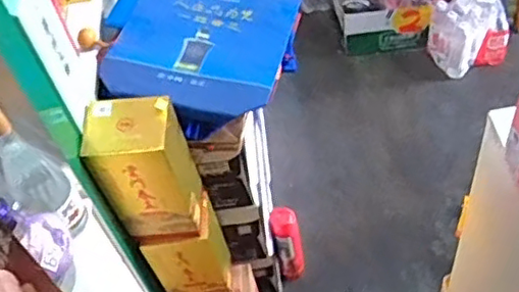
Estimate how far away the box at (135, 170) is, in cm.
113.0
